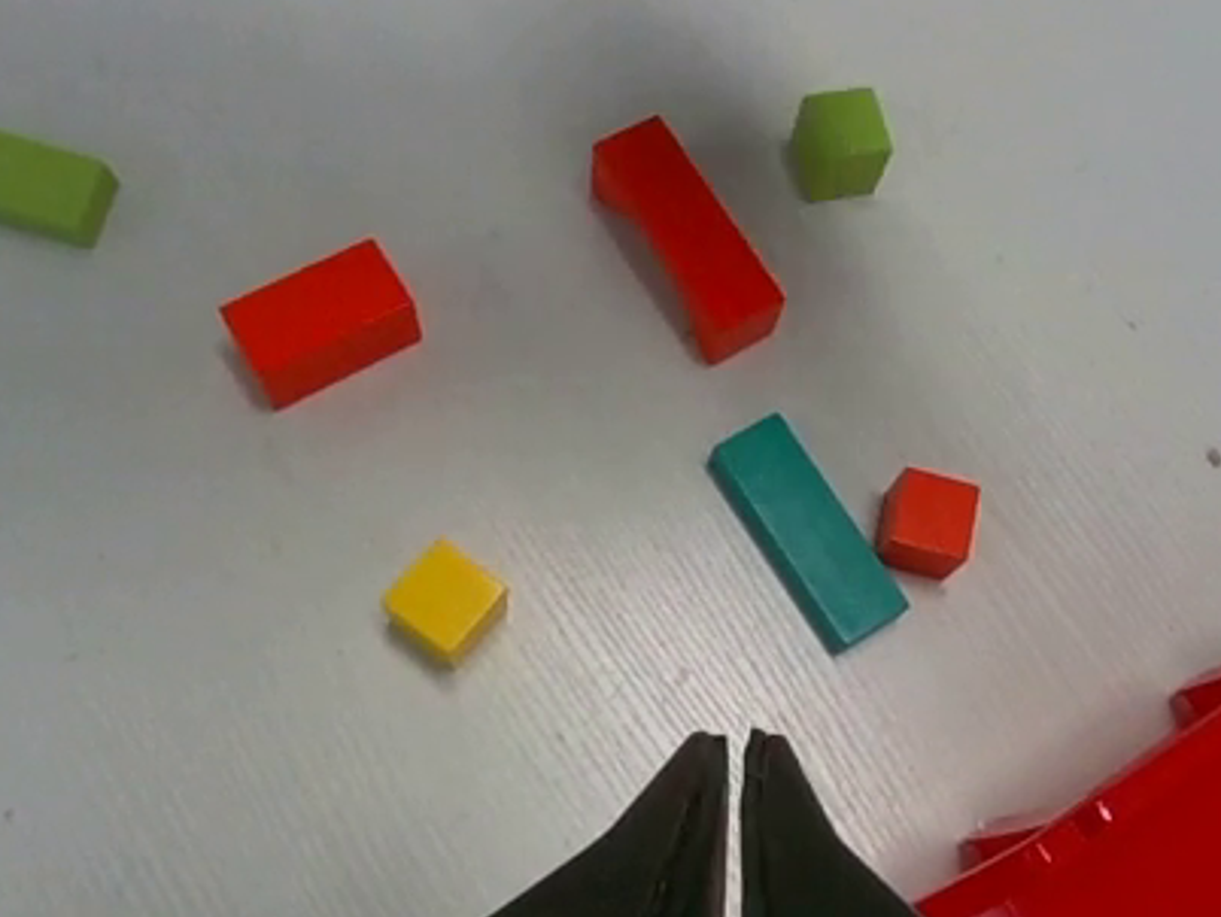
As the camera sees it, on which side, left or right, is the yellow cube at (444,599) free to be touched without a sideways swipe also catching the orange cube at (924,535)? Left
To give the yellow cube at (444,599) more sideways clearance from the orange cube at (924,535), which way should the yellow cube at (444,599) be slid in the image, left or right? Left
